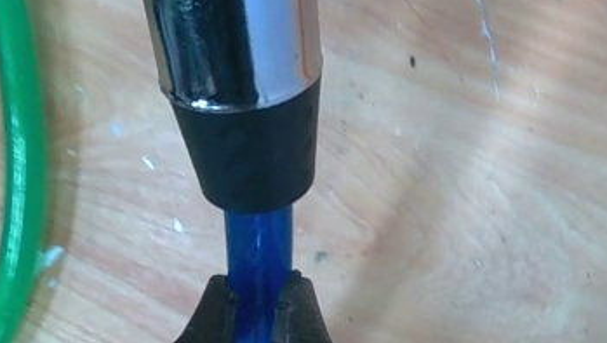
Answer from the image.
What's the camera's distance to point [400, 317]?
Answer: Depth: 21.7 cm.
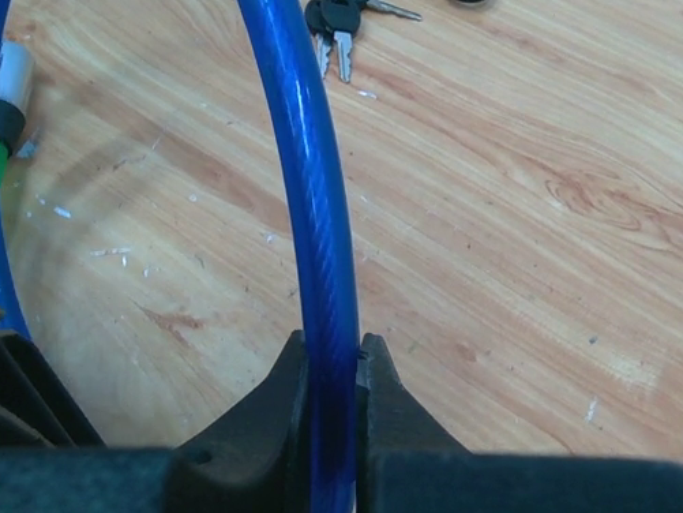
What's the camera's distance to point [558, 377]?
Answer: Depth: 22.0 cm.
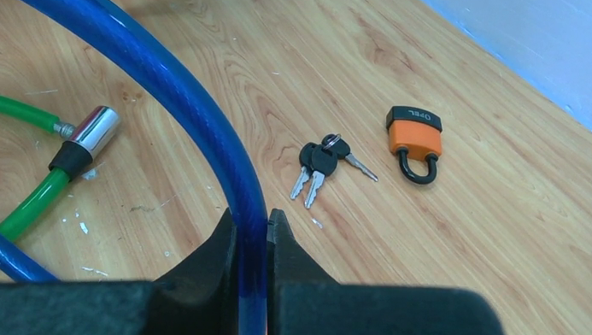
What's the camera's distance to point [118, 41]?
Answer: Depth: 8.7 cm.
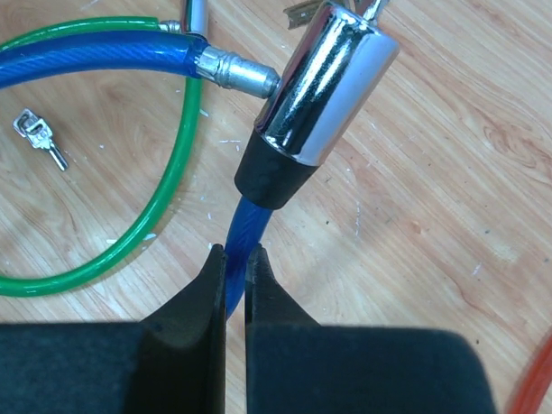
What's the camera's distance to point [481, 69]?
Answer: Depth: 31.4 cm.
